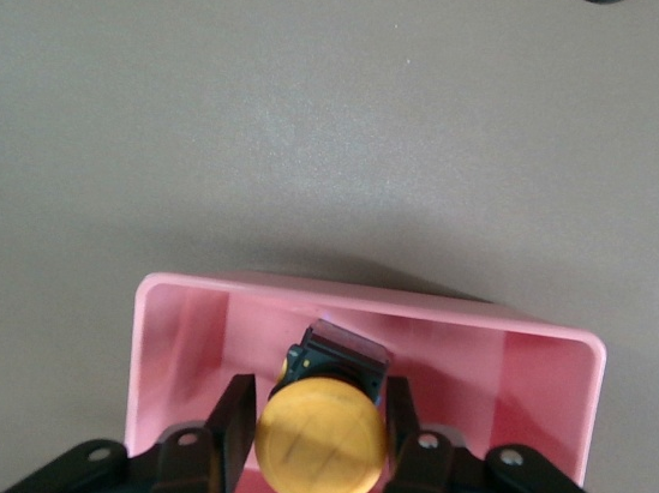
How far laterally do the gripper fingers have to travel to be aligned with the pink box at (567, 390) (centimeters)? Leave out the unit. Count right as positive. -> 8.3
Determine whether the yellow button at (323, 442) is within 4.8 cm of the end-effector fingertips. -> Yes.
